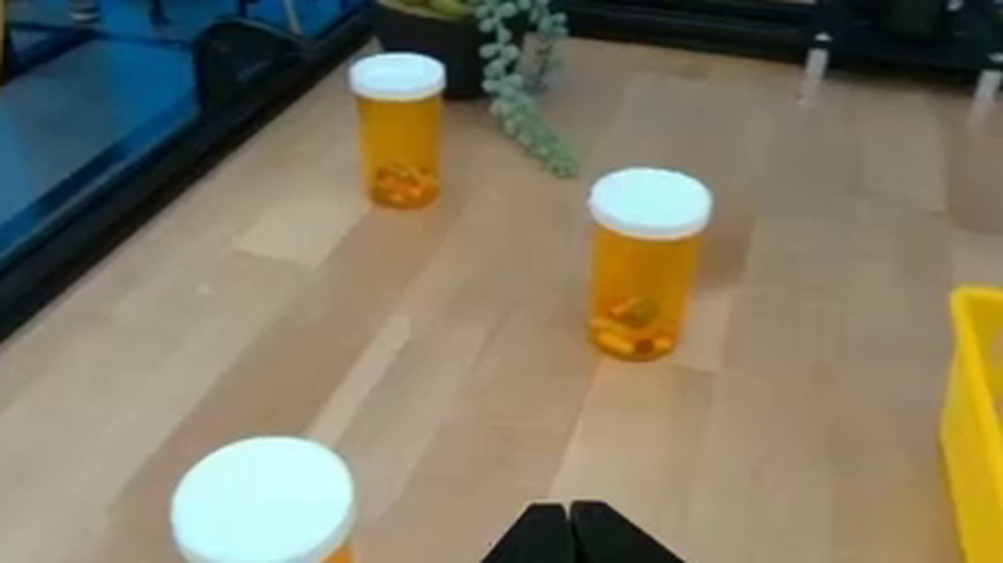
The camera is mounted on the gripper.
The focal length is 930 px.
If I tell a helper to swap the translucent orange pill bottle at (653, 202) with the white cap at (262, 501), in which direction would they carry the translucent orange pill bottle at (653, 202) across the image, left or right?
left
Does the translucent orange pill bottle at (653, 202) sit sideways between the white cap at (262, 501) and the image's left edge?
no
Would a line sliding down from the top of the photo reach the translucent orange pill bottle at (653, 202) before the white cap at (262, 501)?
yes
